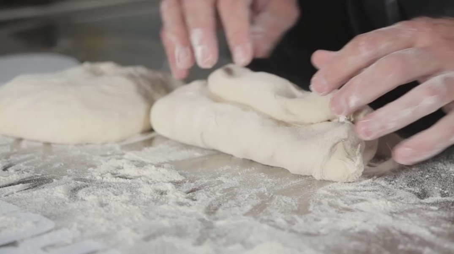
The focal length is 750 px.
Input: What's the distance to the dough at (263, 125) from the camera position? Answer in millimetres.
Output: 568mm
